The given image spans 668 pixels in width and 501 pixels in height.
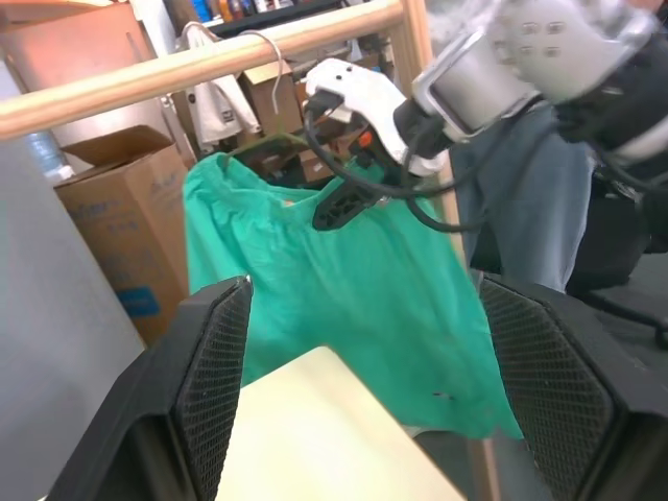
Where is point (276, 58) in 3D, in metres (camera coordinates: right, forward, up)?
(-0.047, 0.331, 0.157)

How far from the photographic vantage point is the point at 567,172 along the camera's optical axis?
0.674 metres

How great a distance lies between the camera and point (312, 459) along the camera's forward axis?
330mm

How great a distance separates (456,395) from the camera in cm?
47.8

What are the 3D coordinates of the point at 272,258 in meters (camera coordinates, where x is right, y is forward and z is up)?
(-0.067, 0.452, -0.007)

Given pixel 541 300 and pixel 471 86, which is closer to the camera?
pixel 541 300

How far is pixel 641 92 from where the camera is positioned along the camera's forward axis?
0.223 m

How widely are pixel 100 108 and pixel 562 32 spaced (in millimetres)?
306

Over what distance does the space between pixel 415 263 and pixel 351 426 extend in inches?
6.56

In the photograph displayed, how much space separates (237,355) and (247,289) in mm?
19

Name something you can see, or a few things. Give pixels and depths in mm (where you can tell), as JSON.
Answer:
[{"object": "thin wire hanger", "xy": [280, 61]}, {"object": "teal-green thin fabric shorts", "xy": [334, 303], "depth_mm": 463}, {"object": "wooden rail", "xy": [158, 76], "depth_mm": 306}]

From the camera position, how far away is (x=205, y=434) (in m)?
0.070

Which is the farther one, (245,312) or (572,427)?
(245,312)

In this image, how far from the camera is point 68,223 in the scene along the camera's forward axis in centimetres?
86.3

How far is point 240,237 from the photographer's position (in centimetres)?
44.7

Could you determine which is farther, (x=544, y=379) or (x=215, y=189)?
(x=215, y=189)

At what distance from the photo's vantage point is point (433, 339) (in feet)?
1.480

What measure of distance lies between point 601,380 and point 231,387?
0.224 ft
